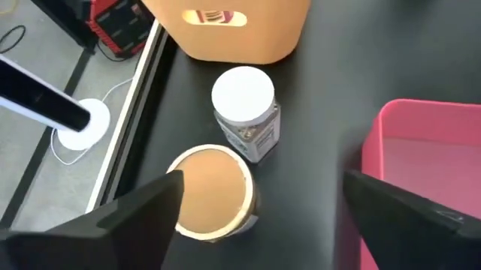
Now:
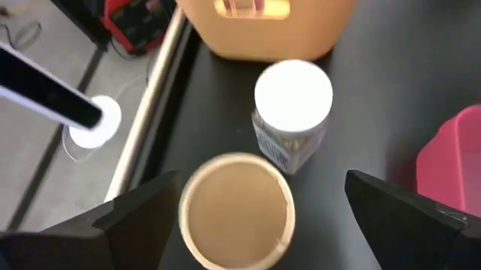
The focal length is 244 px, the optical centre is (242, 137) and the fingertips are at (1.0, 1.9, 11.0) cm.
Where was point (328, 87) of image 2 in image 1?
[270, 88]
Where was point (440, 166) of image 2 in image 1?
[373, 150]
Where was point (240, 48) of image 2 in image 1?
[211, 52]
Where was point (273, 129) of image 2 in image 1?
[229, 121]
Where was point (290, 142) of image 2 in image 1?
[244, 131]
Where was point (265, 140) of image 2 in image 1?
[228, 132]
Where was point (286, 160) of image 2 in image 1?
[245, 147]
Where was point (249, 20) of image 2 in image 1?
[215, 26]
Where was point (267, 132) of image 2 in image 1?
[225, 125]
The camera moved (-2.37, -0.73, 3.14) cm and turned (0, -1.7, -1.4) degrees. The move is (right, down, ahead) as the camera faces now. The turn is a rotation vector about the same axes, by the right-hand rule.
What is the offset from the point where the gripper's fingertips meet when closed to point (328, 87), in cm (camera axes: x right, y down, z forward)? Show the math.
In image 1: (270, 88)
Lens distortion: small
Without the rotation = (270, 88) rotated by (0, 1.7, 1.4) degrees = (279, 89)
Parallax in x = 279 - 328 = -49 px
Pixels from centre = 279 - 242 = 37 px
Depth = (focal length · move right - pixels from centre · move ahead) / parallax = (244 · (-2.37) - 37 · 3.14) / (-49) = (-578.28 - 116.18) / (-49) = -694.46 / (-49) = 14.2 cm
Right of the camera = (x - centre x) · depth / focal length = (328 - 242) · 14.2 / 244 = 5.0 cm
Down from the camera = (y - centre y) · depth / focal length = (87 - 137) · 14.2 / 244 = -2.9 cm
From the fingertips = (right, down, depth) - fingertips = (5.0, -2.9, 14.2) - (1.0, 1.9, 11.0) = (4.0, -4.8, 3.2) cm
Between the fingers? no
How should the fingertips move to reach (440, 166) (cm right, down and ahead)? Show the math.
In image 1: (373, 150)
Lens distortion: small
Without the rotation = (373, 150) rotated by (0, 1.7, 1.4) degrees = (382, 154)
Parallax in x = 382 - 440 = -58 px
Pixels from centre = 382 - 242 = 140 px
Depth = (focal length · move right - pixels from centre · move ahead) / parallax = (244 · (-2.37) - 140 · 3.14) / (-58) = (-578.28 - 439.6) / (-58) = -1017.88 / (-58) = 17.5 cm
Right of the camera ≈ 14.4 cm
Down from the camera ≈ 2.1 cm
From the fingertips = (right, down, depth) - fingertips = (14.4, 2.1, 17.5) - (1.0, 1.9, 11.0) = (13.4, 0.2, 6.5) cm
Between the fingers? no
